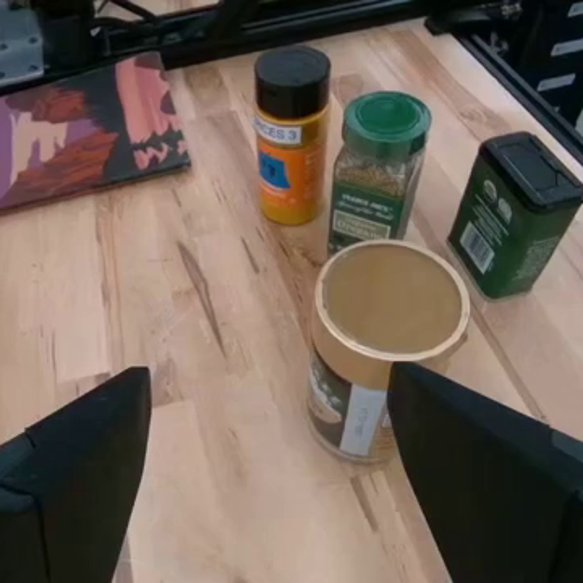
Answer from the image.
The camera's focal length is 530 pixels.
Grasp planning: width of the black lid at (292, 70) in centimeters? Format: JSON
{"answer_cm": 4.0}

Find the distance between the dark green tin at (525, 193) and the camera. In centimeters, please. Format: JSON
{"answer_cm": 26.6}

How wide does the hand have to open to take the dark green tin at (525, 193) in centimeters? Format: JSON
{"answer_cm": 6.0}

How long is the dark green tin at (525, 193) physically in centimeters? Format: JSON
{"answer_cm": 8.6}

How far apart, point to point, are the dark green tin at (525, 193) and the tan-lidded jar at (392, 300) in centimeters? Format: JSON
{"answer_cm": 11.5}

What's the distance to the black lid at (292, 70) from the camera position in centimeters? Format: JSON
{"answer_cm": 29.7}

